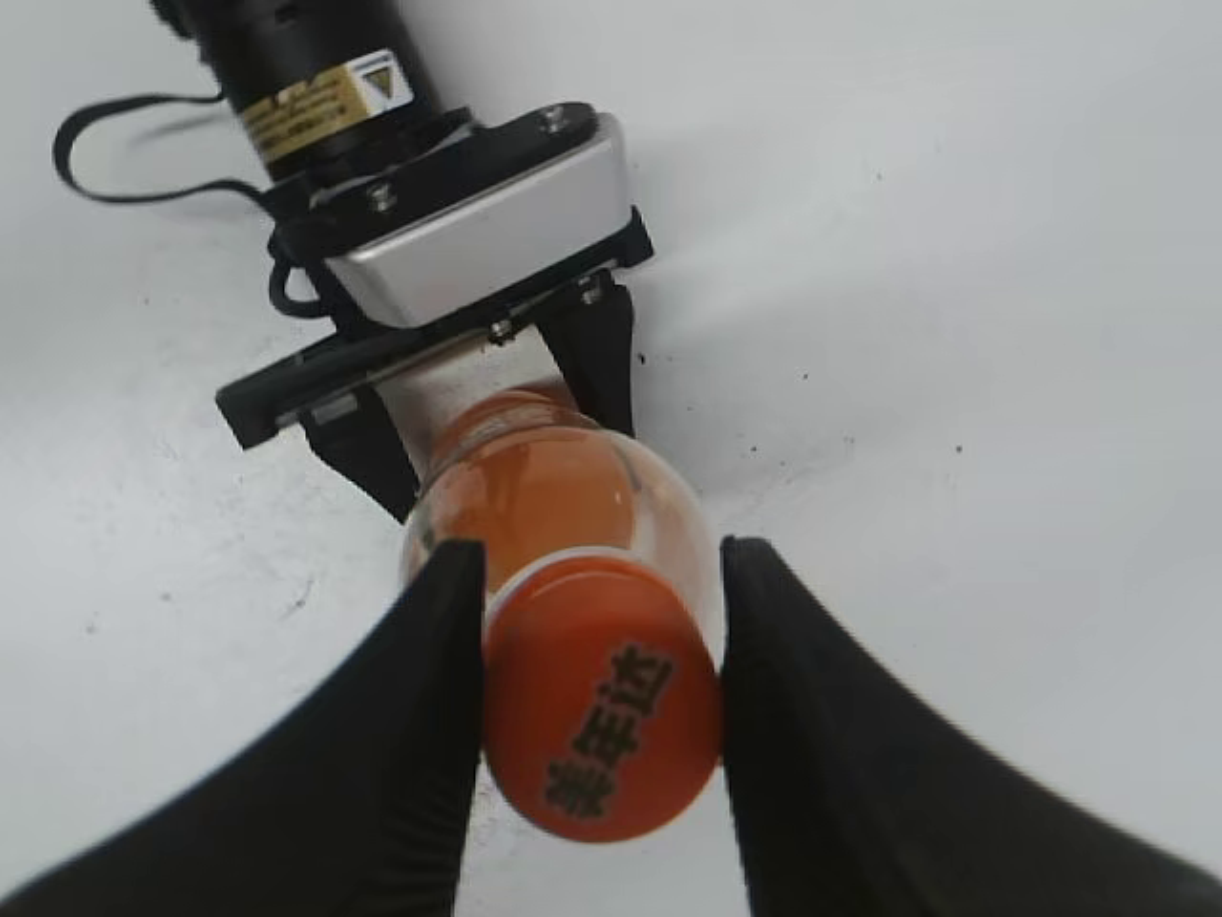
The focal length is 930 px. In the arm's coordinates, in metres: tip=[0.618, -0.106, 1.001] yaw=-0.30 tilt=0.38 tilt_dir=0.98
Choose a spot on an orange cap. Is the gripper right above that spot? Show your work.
Orange cap: at (602, 717)
Going straight down, the gripper lands at: (606, 619)
Error right in the image ≈ -0.003 m
Error up in the image ≈ -0.008 m
Image right, in the arm's axes = (cos(yaw), sin(yaw)) = (cos(-0.30), sin(-0.30)) = (0.955, -0.296)
Image up, in the arm's axes = (-sin(yaw), cos(yaw)) = (0.296, 0.955)
Move = error right × image right + error up × image up = -0.003 × (0.955, -0.296) + (-0.008) × (0.296, 0.955) = (-0.005, -0.007) m
Goal = tip + move = (0.618, -0.106) + (-0.005, -0.007) = (0.613, -0.113) m
Distance to move = √((-0.005)² + (-0.007)²) = 0.009 m
Lined up (within 0.02 m)? 0.009 < 0.02, so yes
